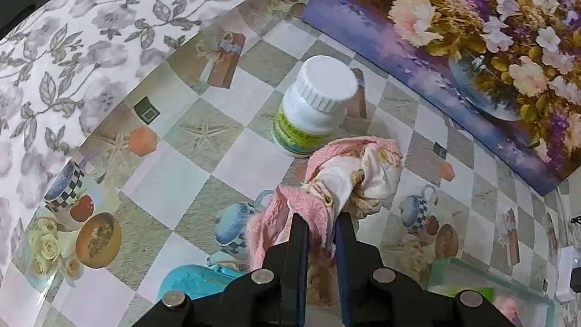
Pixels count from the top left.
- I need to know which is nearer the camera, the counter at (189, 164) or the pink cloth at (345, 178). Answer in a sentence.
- Comparing the counter at (189, 164) with the pink cloth at (345, 178), the nearer to the camera is the pink cloth.
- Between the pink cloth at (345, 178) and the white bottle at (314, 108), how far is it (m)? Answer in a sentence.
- A string stretched from the white bottle at (314, 108) to the pink cloth at (345, 178) would measure 0.127 metres.
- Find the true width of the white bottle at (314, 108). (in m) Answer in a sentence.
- The estimated width of the white bottle at (314, 108) is 0.055 metres.
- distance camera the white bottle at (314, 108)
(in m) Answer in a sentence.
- In camera coordinates, the white bottle at (314, 108) has a depth of 0.235 metres.
